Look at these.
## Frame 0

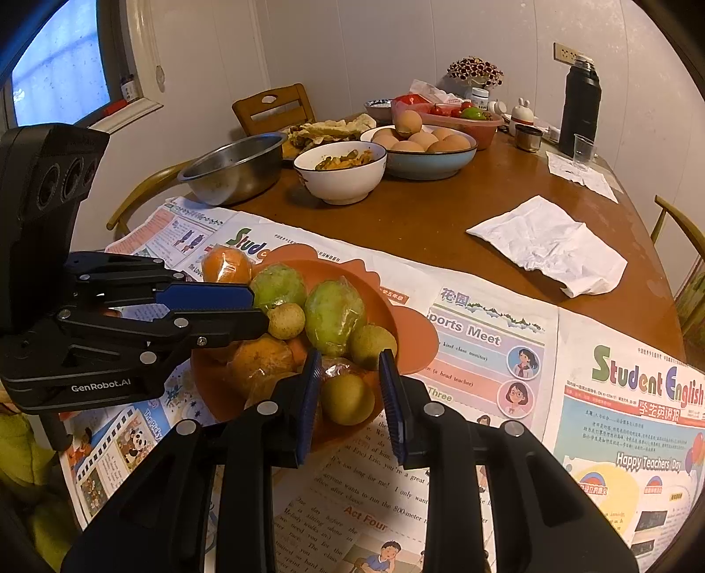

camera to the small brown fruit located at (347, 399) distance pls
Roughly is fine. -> about 115 mm
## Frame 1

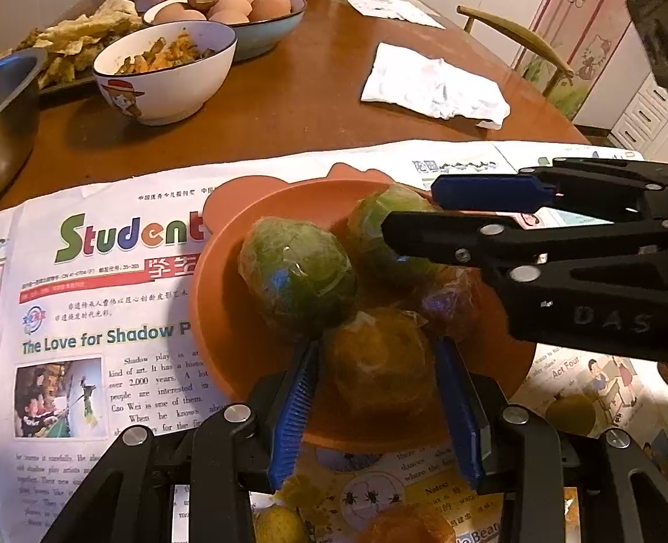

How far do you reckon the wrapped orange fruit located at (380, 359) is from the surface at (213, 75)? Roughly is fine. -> about 214 mm
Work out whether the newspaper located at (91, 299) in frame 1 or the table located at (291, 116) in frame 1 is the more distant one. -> the table
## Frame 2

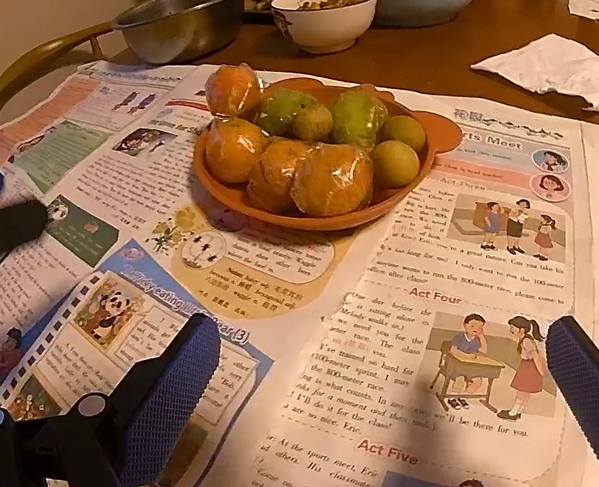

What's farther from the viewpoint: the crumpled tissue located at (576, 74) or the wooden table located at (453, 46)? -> the wooden table
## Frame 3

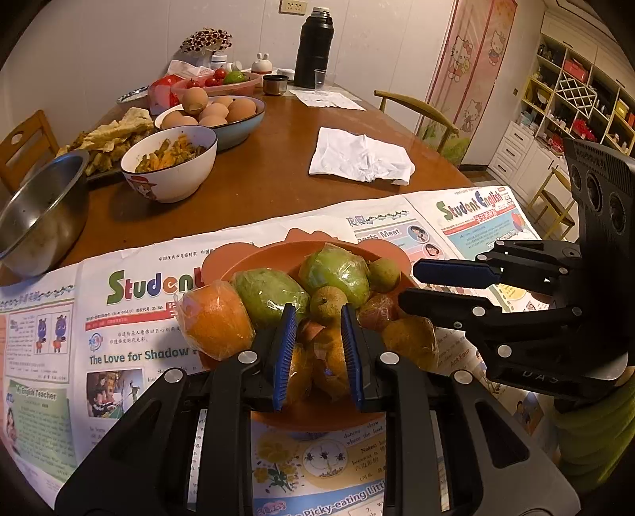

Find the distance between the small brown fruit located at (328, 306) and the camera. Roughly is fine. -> about 134 mm
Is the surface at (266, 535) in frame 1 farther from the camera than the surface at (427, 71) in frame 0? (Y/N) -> N
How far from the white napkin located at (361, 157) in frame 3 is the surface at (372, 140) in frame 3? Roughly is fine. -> about 93 mm
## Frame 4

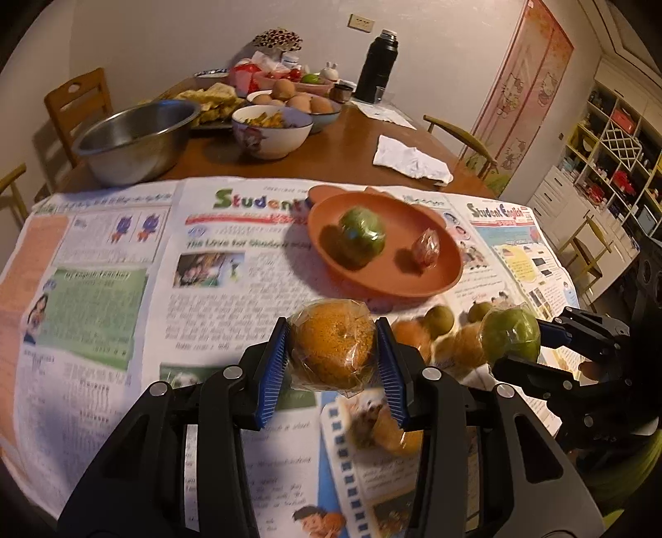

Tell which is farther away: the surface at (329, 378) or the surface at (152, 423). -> the surface at (329, 378)
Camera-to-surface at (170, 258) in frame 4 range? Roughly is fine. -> about 186 mm
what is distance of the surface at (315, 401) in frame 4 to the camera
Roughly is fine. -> about 145 mm
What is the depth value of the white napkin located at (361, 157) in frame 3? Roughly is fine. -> about 343 mm
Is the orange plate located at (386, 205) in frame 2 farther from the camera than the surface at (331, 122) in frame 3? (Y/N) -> N
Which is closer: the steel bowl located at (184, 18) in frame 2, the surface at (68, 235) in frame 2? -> the surface at (68, 235) in frame 2
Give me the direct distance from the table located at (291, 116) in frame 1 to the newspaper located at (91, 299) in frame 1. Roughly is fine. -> about 195 mm
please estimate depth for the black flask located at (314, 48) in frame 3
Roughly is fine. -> about 548 mm
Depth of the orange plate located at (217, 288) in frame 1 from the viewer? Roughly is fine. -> about 145 mm
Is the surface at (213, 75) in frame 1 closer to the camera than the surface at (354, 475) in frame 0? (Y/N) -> N
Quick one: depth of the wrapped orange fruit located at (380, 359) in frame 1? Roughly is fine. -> about 117 mm
